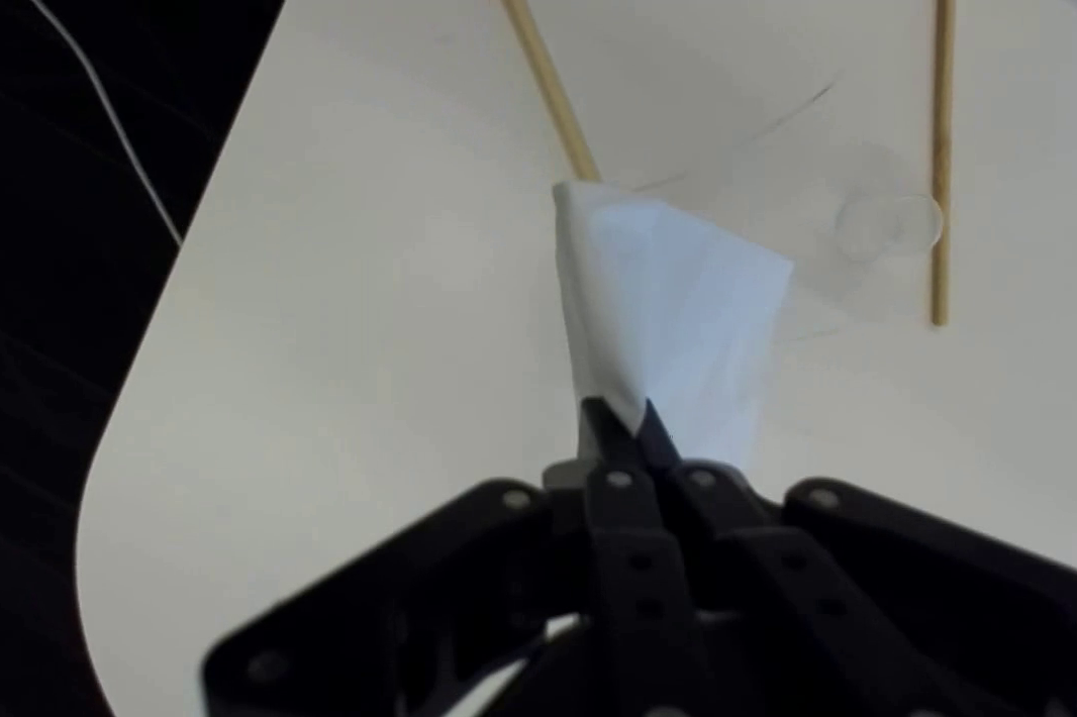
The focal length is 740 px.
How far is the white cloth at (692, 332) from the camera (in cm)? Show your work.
Physical span ≈ 5.1 cm
Endpoints: (562, 300), (768, 351)
Apparent span = √((768 - 562)² + (351 - 300)²) = 212 px
Distance = focal length × physical span / apparent span = 740 × 5.1 / 212 = 17.8 cm
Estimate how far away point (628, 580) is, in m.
0.094
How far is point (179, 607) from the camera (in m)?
0.333
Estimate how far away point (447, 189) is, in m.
0.296
